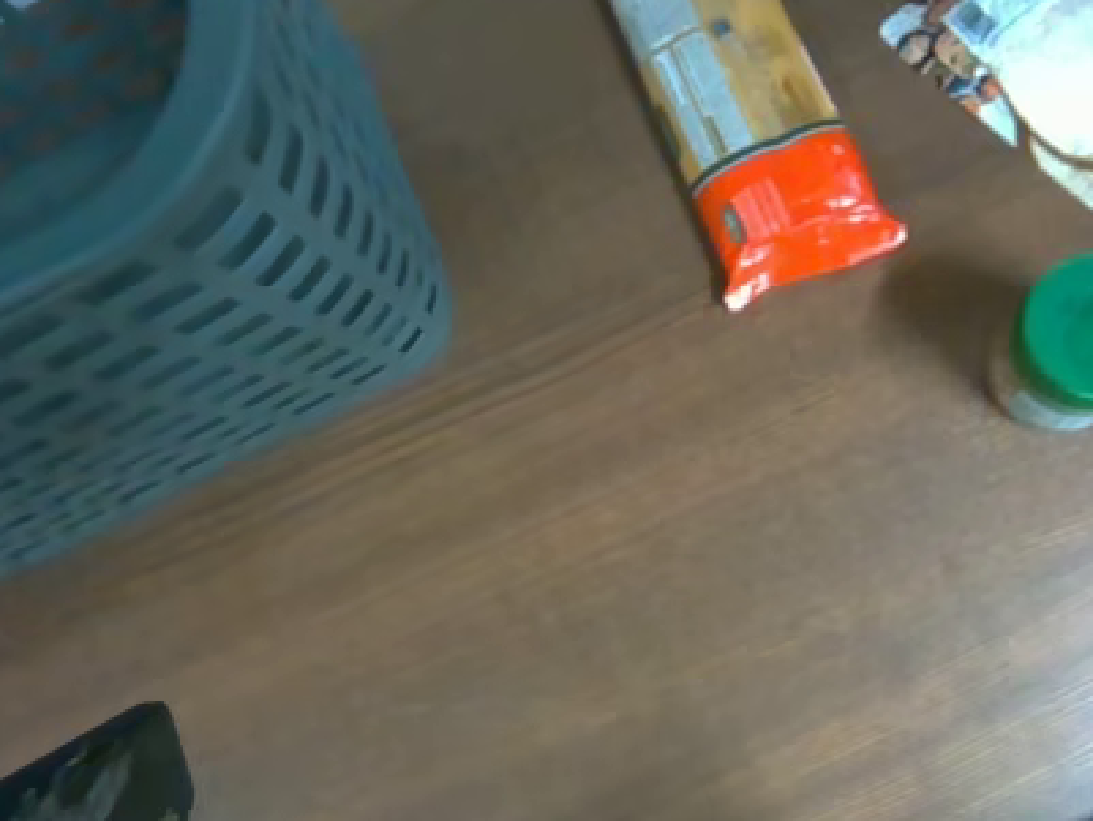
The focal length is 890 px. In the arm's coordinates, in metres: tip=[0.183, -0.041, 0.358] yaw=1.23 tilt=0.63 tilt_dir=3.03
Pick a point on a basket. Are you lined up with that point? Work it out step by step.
Basket: pixel (118, 274)
Going straight down, the gripper lands at: (772, 621)
Error right in the picture ~ -0.188 m
Error up in the picture ~ 0.111 m
Picture right, in the arm's axes = (cos(yaw), sin(yaw)) = (cos(1.23), sin(1.23)) = (0.334, 0.942)
Picture up, in the arm's axes = (-sin(yaw), cos(yaw)) = (-0.942, 0.334)
Move = error right * picture right + error up * picture up = -0.188 * (0.334, 0.942) + 0.111 * (-0.942, 0.334) = (-0.167, -0.140) m
Goal = tip + move = (0.183, -0.041) + (-0.167, -0.140) = (0.016, -0.181) m
Distance to move = sqrt((-0.167)**2 + (-0.140)**2) = 0.218 m
Lined up (within 0.02 m)? 0.218 >= 0.02, so no
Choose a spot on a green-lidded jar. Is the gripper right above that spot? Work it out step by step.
Green-lidded jar: pixel (1091, 347)
Going straight down, the gripper lands at: (772, 621)
Error right in the picture ~ 0.138 m
Error up in the picture ~ 0.116 m
Picture right, in the arm's axes = (cos(yaw), sin(yaw)) = (cos(1.23), sin(1.23)) = (0.334, 0.942)
Picture up, in the arm's axes = (-sin(yaw), cos(yaw)) = (-0.942, 0.334)
Move = error right * picture right + error up * picture up = 0.138 * (0.334, 0.942) + 0.116 * (-0.942, 0.334) = (-0.063, 0.169) m
Goal = tip + move = (0.183, -0.041) + (-0.063, 0.169) = (0.120, 0.128) m
Distance to move = sqrt((-0.063)**2 + 0.169**2) = 0.180 m
Lined up (within 0.02 m)? 0.180 >= 0.02, so no
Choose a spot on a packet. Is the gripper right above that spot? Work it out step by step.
Packet: pixel (772, 167)
Going straight down, the gripper lands at: (772, 621)
Error right in the picture ~ 0.005 m
Error up in the picture ~ 0.233 m
Picture right, in the arm's axes = (cos(yaw), sin(yaw)) = (cos(1.23), sin(1.23)) = (0.334, 0.942)
Picture up, in the arm's axes = (-sin(yaw), cos(yaw)) = (-0.942, 0.334)
Move = error right * picture right + error up * picture up = 0.005 * (0.334, 0.942) + 0.233 * (-0.942, 0.334) = (-0.218, 0.083) m
Goal = tip + move = (0.183, -0.041) + (-0.218, 0.083) = (-0.035, 0.042) m
Distance to move = sqrt((-0.218)**2 + 0.083**2) = 0.233 m
Lined up (within 0.02 m)? 0.233 >= 0.02, so no
